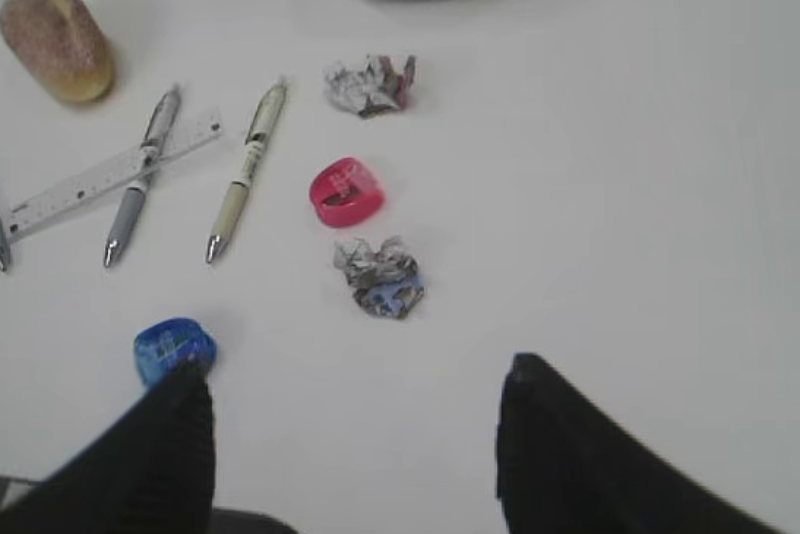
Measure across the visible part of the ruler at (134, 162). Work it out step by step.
True size: about 15.8 cm
Edge pixels: (5, 228), (219, 119)
Size in pixels = sqrt((219 - 5)^2 + (228 - 119)^2) = 240 px
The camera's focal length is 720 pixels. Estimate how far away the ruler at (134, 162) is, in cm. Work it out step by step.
Depth = focal length * true size / size in pixels = 720 * 15.8 / 240 = 47.4 cm
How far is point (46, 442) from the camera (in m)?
0.385
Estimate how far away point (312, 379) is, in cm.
37.3
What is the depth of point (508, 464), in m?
0.113
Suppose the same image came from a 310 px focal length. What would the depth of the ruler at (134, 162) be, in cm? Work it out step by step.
Depth = focal length * true size / size in pixels = 310 * 15.8 / 240 = 20.4 cm
